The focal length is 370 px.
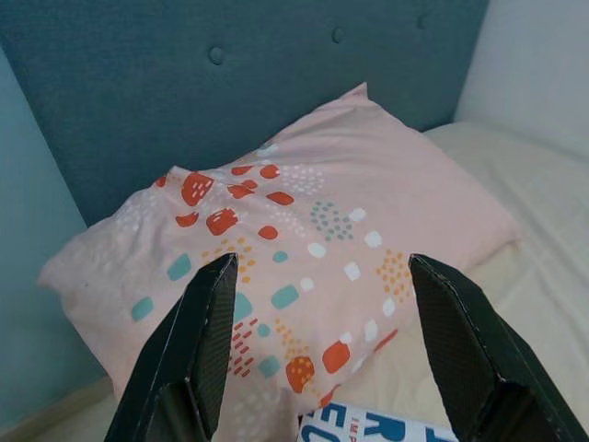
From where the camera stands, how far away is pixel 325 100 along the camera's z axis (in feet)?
2.22

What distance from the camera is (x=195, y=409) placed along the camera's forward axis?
72mm

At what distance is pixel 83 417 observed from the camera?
863mm

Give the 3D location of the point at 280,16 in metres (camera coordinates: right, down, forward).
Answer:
(-0.019, -0.290, 0.535)

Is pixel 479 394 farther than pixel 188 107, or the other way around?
pixel 188 107

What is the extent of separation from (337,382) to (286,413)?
0.203ft

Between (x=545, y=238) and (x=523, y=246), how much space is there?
49 mm

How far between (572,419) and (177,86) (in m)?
0.53

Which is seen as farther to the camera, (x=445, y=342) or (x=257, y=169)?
(x=257, y=169)

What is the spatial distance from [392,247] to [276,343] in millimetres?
184

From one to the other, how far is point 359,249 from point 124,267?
10.14 inches

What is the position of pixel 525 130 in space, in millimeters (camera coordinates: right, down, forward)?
(539, -204, 863)

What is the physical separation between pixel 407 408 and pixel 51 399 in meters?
0.79

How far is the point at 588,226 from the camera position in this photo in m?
0.65

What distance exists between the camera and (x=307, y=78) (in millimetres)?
627

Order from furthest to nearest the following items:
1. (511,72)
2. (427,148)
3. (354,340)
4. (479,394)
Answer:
(511,72)
(427,148)
(354,340)
(479,394)

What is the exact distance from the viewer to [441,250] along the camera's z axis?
485 millimetres

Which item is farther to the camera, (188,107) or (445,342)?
(188,107)

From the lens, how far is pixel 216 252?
0.39 metres

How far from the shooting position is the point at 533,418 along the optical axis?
65 mm

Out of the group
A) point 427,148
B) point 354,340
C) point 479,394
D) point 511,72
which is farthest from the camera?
point 511,72

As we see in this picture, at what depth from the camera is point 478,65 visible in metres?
0.89

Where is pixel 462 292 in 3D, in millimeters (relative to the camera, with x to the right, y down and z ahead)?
(39, 17, 87)
